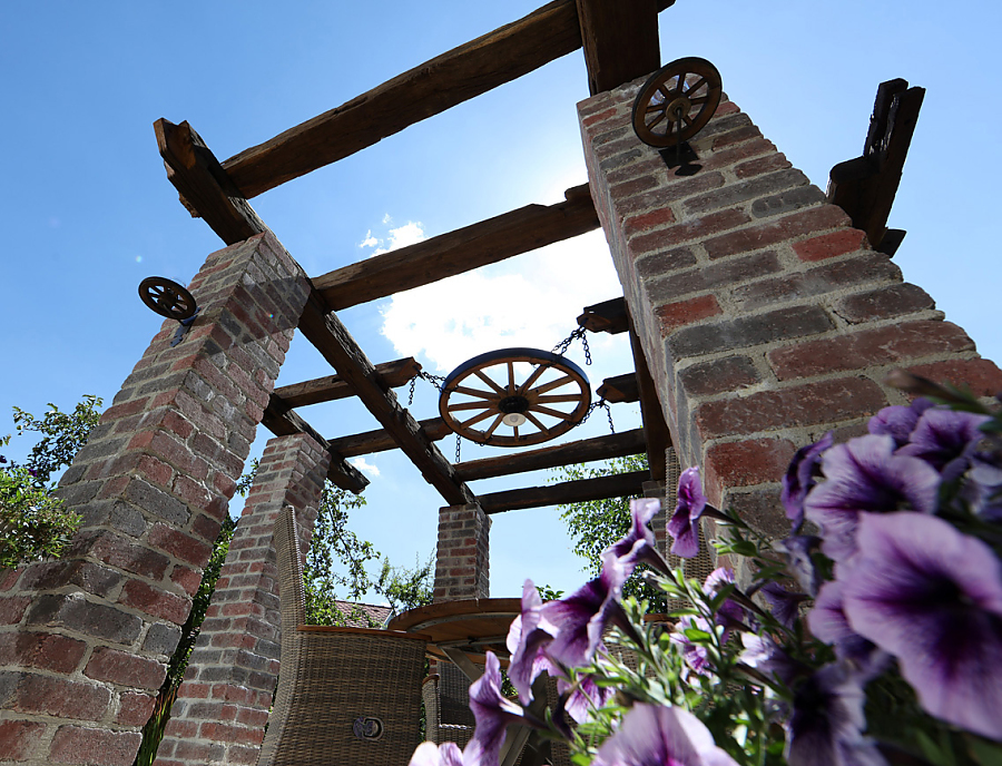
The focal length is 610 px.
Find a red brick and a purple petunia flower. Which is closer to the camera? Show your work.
Red brick: at (868, 349), depth ≈ 61.1 cm
Purple petunia flower: at (866, 489), depth ≈ 39.7 cm
Depths: 39.7 < 61.1
Closer to the camera: purple petunia flower
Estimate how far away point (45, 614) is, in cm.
83.5
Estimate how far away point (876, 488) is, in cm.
39.5
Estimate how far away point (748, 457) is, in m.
0.589
